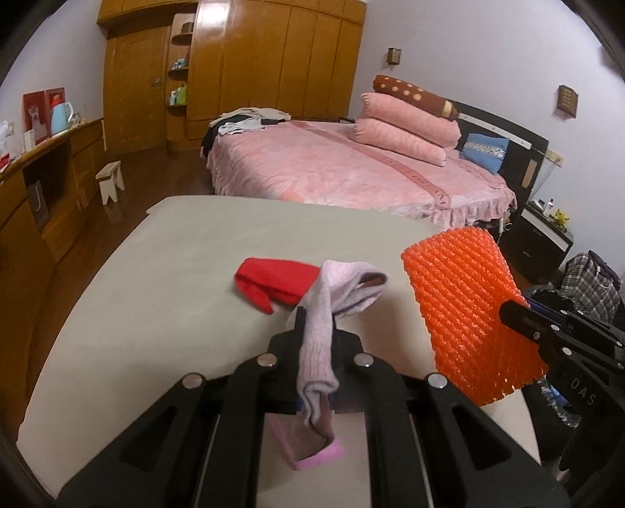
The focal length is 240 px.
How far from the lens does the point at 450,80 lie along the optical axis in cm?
167.6

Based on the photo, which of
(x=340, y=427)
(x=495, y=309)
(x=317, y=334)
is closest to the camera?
(x=317, y=334)

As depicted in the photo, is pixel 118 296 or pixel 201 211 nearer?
pixel 118 296

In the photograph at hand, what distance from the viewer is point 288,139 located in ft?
3.75

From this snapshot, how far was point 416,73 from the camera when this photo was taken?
78.69 inches

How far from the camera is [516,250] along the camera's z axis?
133.2 cm

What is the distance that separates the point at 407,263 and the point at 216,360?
190mm

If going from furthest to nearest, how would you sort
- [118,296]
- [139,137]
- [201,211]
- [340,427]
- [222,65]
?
[139,137], [222,65], [201,211], [118,296], [340,427]

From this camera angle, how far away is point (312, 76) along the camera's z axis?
2.63 metres

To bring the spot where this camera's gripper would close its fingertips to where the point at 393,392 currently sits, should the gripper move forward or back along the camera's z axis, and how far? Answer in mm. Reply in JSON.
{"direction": "back", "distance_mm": 70}

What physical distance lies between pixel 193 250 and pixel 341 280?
263mm

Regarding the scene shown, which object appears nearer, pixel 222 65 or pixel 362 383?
pixel 362 383

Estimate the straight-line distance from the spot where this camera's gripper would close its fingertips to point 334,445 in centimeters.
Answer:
11.8

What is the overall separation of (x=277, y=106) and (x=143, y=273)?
3.21 m

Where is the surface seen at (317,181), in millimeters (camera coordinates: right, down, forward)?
(8, -222, 694)

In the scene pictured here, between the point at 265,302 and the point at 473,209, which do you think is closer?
the point at 265,302

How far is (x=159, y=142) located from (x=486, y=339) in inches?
150.54

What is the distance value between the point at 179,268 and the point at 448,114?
1.50 metres

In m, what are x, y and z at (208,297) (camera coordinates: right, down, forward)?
(-0.121, 0.047, 0.253)

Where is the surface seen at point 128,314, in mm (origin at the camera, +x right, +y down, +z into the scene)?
(-215, 67, 209)

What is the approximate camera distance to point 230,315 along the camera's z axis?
0.787 feet

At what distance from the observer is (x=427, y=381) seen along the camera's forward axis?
65 mm

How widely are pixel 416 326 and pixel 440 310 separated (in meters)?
0.12

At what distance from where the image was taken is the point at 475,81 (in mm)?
1445

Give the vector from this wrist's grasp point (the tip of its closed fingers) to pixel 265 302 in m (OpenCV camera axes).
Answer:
(-0.051, 0.013, 0.114)

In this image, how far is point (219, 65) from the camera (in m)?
2.01

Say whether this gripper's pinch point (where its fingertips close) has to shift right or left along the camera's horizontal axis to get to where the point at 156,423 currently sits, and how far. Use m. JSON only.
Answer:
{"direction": "left", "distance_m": 0.044}
